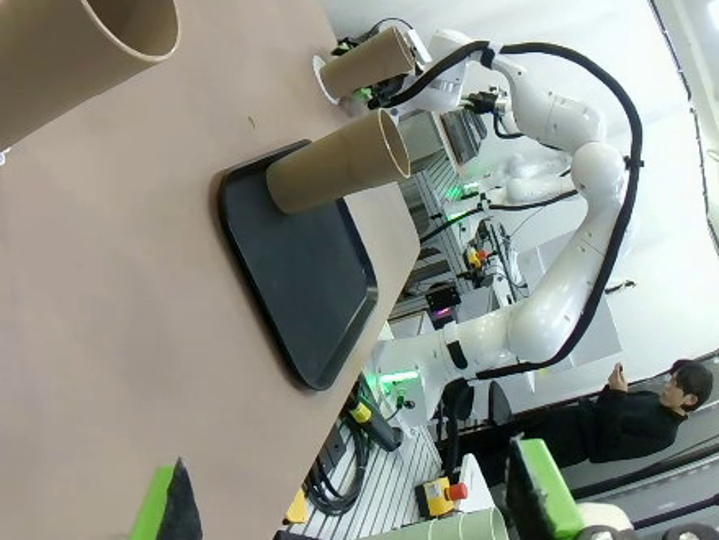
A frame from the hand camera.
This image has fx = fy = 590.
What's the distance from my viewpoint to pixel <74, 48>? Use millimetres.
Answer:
The camera is 240 millimetres from pixel <74, 48>.
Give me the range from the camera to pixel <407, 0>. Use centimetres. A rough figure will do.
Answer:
I'd estimate 302 centimetres.
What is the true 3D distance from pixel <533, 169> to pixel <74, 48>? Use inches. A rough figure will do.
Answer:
I'd say 115 inches.
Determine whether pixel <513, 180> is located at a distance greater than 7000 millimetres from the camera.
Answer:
no
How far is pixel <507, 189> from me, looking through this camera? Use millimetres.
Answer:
2712 millimetres from the camera.
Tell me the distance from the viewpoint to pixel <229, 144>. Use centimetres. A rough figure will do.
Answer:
The camera is 64 centimetres from pixel <229, 144>.
